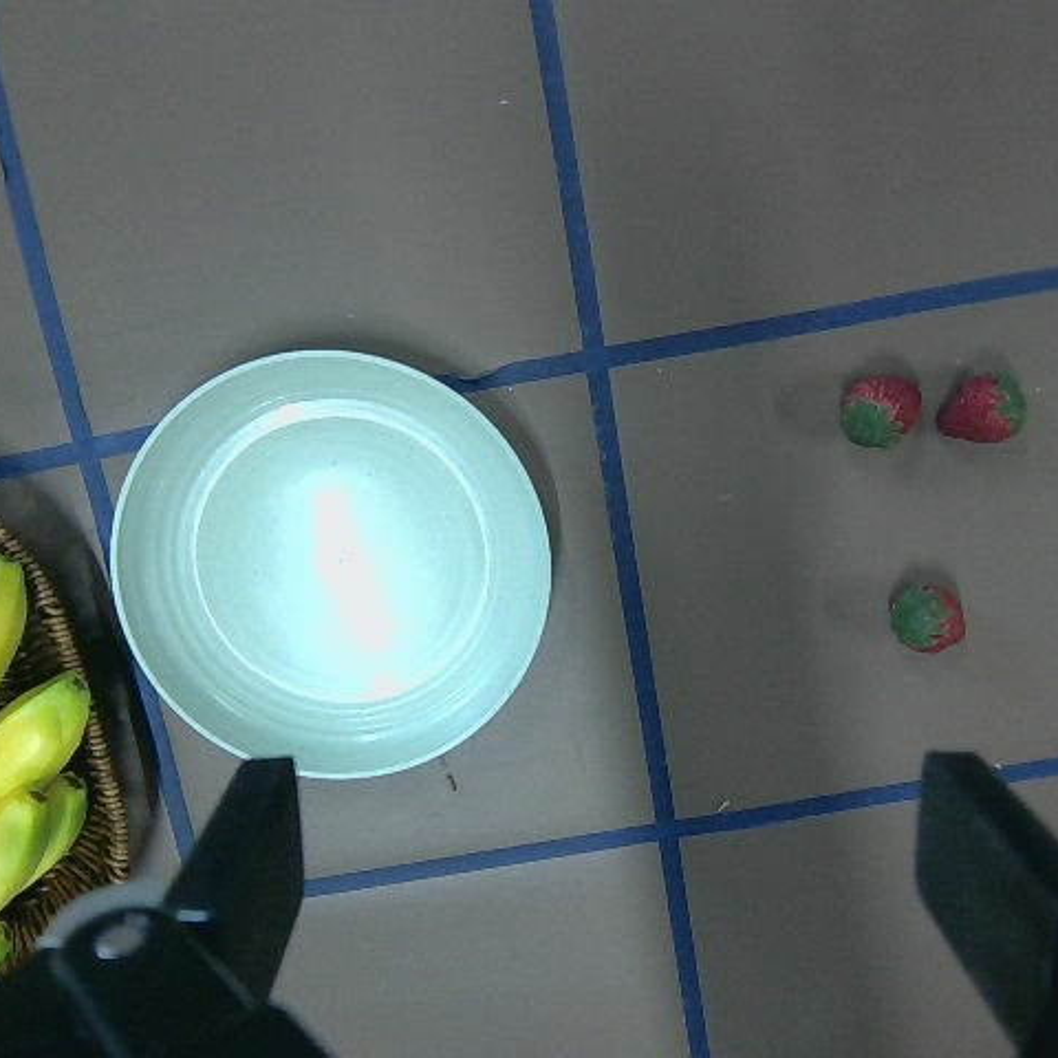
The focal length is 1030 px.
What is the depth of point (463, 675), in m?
0.48
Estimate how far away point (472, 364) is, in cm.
46.6
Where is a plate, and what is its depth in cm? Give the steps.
Position in the image: (333, 563)
Opposite edges: (111, 565), (552, 565)
Size in pixels = 552 - 111 = 441 px
Actual size ~ 19.7 cm
Depth = focal length * actual size / size in pixels = 1030 * 19.7 / 441 = 46.0 cm
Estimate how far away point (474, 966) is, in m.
0.53
